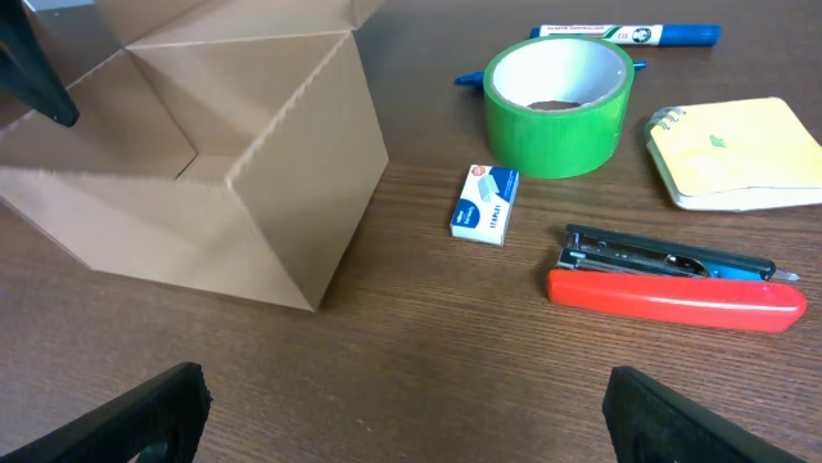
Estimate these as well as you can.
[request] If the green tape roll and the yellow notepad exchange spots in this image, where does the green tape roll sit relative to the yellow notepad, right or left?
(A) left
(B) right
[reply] B
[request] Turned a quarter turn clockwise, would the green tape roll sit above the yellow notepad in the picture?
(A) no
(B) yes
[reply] B
